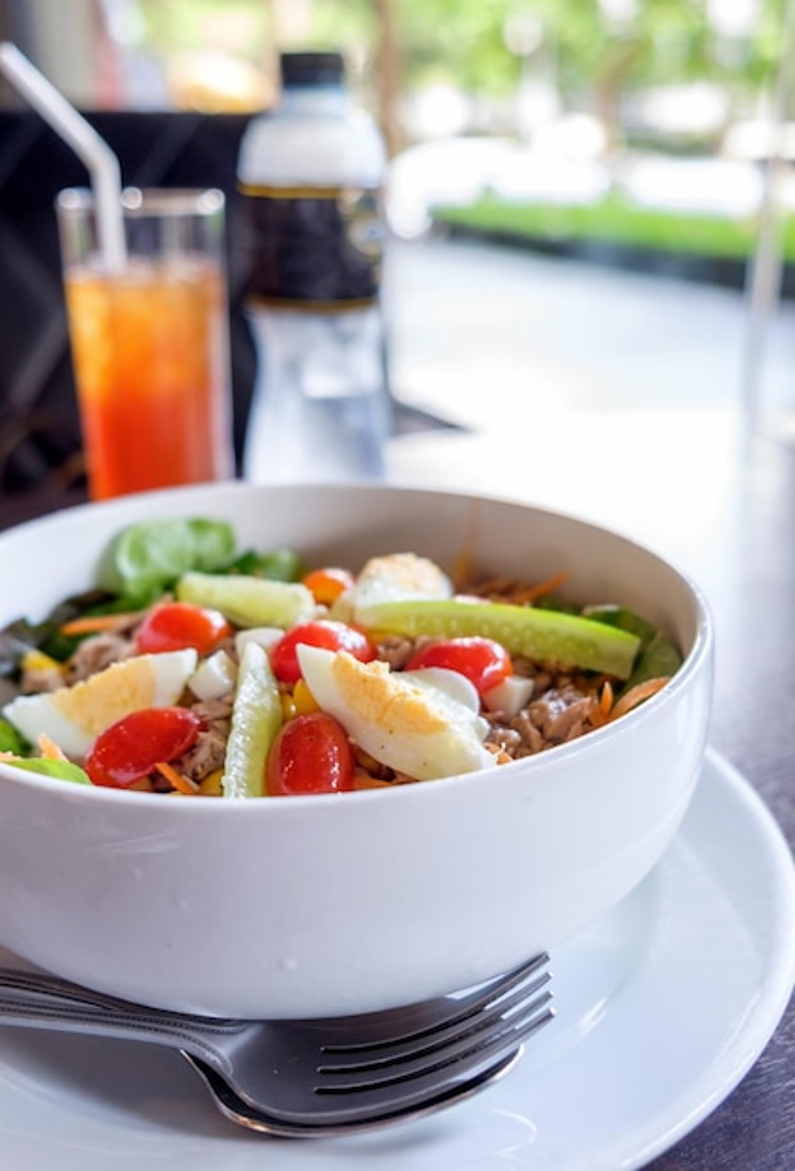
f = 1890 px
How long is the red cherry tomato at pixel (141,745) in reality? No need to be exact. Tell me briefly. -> Best guess, 3 cm.
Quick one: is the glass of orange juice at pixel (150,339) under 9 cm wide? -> yes
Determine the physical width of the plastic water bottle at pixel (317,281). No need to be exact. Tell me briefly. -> roughly 5 cm
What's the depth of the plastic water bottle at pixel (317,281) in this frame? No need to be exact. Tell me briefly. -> The plastic water bottle at pixel (317,281) sits about 75 cm away.
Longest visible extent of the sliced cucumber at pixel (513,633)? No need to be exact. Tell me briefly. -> I'd guess 8 cm.
